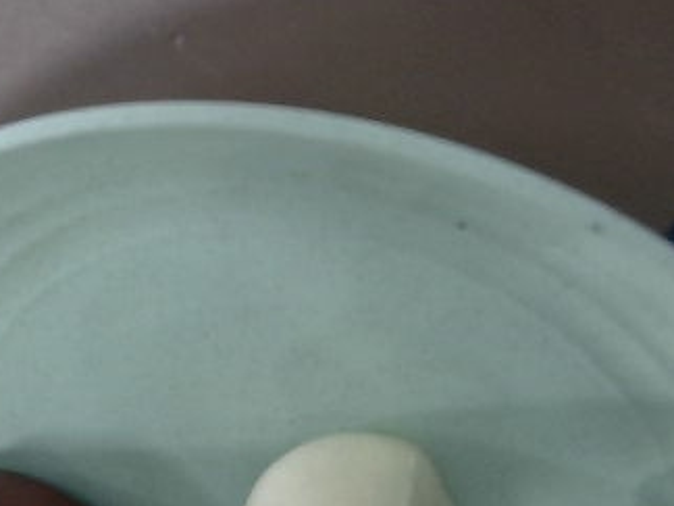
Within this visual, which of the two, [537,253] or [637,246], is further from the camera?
[537,253]

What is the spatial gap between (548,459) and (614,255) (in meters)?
0.051

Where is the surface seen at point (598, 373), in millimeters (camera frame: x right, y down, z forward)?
(40, 19, 151)

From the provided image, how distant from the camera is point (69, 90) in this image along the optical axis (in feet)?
0.481

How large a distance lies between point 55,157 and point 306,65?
38 mm

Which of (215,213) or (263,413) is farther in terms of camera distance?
(263,413)

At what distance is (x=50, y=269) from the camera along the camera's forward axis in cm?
16.0

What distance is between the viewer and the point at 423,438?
0.166 m

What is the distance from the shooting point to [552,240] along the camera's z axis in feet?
0.436

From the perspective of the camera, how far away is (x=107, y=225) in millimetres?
153

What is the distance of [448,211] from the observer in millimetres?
138

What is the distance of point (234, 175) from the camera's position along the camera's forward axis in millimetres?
141

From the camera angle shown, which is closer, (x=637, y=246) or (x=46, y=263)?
(x=637, y=246)

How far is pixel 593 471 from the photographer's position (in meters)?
0.162

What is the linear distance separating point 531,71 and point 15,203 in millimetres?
80

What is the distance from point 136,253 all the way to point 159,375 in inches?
1.01

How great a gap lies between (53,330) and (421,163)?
0.083 metres

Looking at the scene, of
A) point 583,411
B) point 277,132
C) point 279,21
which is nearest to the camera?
point 277,132

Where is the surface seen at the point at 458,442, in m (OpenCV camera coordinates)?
(0.021, 0.032, 0.165)

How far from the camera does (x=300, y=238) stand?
0.148m

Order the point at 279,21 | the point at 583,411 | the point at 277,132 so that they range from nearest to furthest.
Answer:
the point at 277,132 < the point at 279,21 < the point at 583,411

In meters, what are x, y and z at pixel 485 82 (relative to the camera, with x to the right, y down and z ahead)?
(0.020, -0.023, 0.134)

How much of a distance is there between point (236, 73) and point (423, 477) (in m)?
0.074
